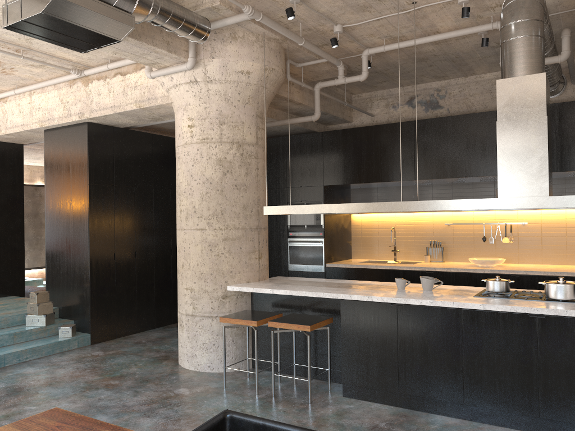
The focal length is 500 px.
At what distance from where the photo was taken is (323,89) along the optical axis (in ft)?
25.4

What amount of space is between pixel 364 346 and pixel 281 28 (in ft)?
10.5

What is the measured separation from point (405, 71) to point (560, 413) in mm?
5125

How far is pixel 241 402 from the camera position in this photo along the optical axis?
449cm

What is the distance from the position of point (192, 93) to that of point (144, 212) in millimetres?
2713

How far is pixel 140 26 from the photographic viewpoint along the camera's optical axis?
4627 millimetres

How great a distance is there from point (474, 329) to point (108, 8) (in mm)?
3694

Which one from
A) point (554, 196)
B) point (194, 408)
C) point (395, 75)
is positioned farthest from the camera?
point (395, 75)

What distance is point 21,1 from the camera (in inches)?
135

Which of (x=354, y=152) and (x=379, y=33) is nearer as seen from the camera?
(x=379, y=33)

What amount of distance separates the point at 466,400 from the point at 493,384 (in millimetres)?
266

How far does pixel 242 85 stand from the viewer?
543 centimetres

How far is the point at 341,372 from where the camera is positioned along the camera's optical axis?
4959 mm

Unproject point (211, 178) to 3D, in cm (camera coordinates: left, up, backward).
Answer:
(82, 41, -543)

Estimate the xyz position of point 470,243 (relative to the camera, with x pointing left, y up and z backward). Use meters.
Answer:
(-2.80, -0.42, -7.59)

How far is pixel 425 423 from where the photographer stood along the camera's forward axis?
3.97 metres

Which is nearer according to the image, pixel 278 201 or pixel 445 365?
pixel 445 365

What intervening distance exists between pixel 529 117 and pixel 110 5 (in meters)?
3.35

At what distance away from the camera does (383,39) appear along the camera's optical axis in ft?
19.6

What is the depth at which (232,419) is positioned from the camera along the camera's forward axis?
7.64ft

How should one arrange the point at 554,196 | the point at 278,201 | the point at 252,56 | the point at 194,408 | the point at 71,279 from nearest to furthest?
the point at 554,196
the point at 194,408
the point at 252,56
the point at 71,279
the point at 278,201

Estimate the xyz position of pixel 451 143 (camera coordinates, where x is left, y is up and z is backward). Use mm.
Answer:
(-2227, 978, -6751)

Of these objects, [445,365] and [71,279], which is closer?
[445,365]
